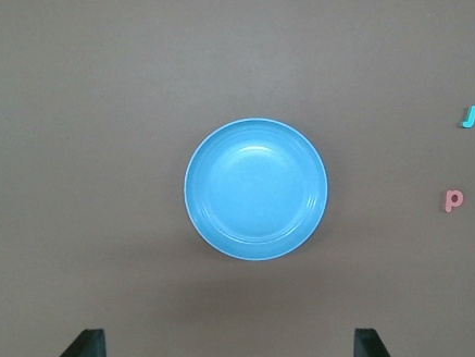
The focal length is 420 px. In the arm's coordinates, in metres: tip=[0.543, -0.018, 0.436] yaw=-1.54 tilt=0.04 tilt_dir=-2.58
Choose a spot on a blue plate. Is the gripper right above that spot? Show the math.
Blue plate: pixel (255, 180)
Going straight down, the gripper lands at: (243, 184)
Offset right in the picture: about 0.018 m
Offset up in the picture: about 0.005 m
Picture right, in the arm's axes = (cos(yaw), sin(yaw)) = (cos(-1.54), sin(-1.54)) = (0.031, -1.000)
Picture up, in the arm's axes = (-sin(yaw), cos(yaw)) = (1.000, 0.031)
Move = offset right * picture right + offset up * picture up = 0.018 * (0.031, -1.000) + 0.005 * (1.000, 0.031) = (0.006, -0.018) m
Goal = tip + move = (0.543, -0.018) + (0.006, -0.018) = (0.549, -0.036) m
Distance to move = sqrt(0.006^2 + (-0.018)^2) = 0.019 m
Lined up (within 0.02 m)? 0.019 < 0.02, so yes
